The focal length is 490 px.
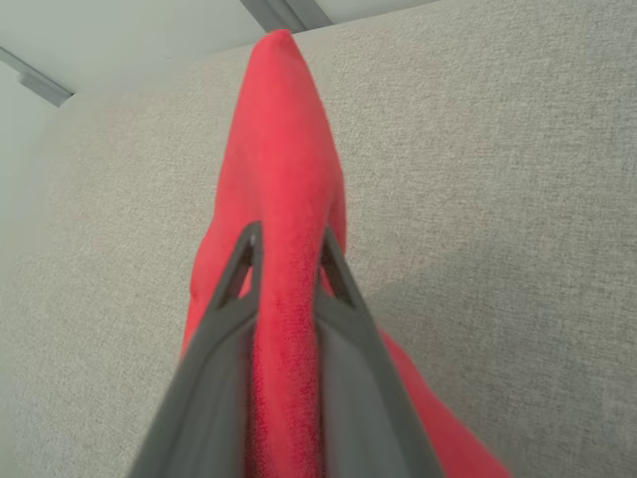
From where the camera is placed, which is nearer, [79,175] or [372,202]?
[372,202]

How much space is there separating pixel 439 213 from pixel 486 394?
0.079 m

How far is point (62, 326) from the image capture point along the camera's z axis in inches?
14.66

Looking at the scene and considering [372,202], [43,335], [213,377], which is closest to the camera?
[213,377]

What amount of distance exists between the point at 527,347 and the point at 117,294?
0.877 ft

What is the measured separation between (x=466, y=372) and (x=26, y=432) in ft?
1.072

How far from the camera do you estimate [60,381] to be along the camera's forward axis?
0.350 meters

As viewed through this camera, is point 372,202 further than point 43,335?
No

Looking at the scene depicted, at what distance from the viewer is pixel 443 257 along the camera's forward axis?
0.734ft

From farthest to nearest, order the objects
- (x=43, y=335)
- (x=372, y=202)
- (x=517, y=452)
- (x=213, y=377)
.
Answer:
1. (x=43, y=335)
2. (x=372, y=202)
3. (x=517, y=452)
4. (x=213, y=377)

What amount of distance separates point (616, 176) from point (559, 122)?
0.116ft

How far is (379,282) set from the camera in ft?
0.770

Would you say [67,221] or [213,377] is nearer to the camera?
[213,377]

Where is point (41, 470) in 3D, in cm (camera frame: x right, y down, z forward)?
(-19.0, 15.9, 33.2)

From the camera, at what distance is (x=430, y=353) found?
211 mm

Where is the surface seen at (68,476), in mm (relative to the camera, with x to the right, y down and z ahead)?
(-160, 153, 313)

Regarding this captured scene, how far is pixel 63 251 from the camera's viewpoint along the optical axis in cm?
41.4

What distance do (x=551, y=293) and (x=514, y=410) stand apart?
4.5 cm

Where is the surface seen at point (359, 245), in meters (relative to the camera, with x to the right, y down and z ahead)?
(0.020, 0.003, 0.248)

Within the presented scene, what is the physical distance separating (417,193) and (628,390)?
0.113 meters

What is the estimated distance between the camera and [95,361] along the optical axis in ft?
1.088

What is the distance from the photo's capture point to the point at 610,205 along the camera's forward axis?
198 millimetres

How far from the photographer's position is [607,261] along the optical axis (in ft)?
0.627
